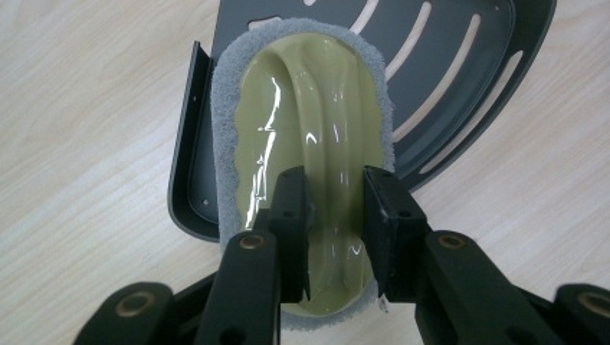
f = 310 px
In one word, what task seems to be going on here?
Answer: Grasping
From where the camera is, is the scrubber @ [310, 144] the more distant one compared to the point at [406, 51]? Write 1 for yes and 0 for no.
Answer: 0
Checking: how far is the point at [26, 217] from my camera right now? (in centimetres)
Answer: Roughly 23.1 cm.
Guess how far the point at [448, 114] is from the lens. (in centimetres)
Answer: Depth: 24.4 cm.
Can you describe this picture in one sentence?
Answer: A black gripper has its jaws around the olive-green handle of a grey sponge scrubber, over a dark slotted tray on a pale wood-grain surface.
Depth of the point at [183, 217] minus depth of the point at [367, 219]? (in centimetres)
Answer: Close to 11.2 cm.
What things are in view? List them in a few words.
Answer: Scrubber, slotted tray, gripper jaws, wood-grain surface
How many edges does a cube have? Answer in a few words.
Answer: Twelve edges
